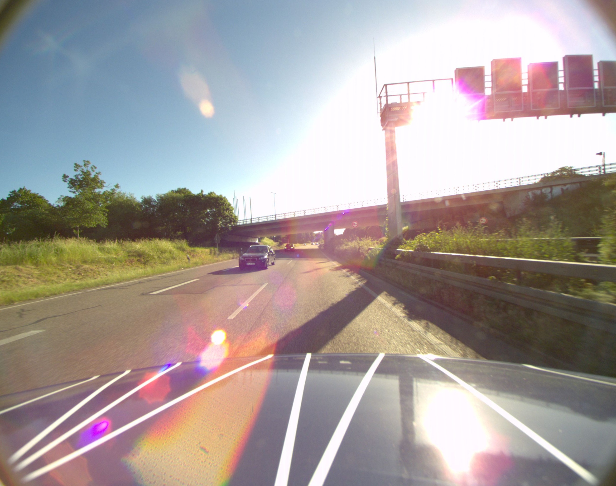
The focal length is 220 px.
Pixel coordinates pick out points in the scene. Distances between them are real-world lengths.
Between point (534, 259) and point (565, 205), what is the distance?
97.0 feet

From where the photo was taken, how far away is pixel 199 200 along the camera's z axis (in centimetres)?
4620

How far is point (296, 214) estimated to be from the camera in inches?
1691

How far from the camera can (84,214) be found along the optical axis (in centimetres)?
1775

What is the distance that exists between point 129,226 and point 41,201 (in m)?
39.8

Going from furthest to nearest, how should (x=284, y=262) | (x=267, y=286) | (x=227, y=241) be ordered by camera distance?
(x=227, y=241) → (x=284, y=262) → (x=267, y=286)

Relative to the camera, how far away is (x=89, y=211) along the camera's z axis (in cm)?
1836

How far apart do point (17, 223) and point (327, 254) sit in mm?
59622

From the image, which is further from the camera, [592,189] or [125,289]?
[592,189]

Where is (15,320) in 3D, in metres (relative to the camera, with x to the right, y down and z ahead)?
(-7.32, 1.87, 5.40)

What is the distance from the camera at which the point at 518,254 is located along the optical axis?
4336 millimetres

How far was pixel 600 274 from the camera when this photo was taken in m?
3.65

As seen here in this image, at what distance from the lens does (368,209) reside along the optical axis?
37.1m

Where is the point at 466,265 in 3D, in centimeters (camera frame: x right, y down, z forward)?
(346, 45, 475)

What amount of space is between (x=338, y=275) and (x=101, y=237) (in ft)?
132

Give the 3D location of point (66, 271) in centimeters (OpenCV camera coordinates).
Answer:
(-1382, 146, 1231)

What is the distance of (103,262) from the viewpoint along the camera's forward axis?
14.6 m

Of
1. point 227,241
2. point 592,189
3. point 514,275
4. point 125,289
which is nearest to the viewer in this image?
point 514,275

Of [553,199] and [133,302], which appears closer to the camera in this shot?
[133,302]

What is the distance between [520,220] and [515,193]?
5995 millimetres

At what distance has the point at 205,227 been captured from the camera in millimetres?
41676

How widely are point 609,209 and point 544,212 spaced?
5.95 m

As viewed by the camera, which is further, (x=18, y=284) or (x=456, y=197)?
(x=456, y=197)
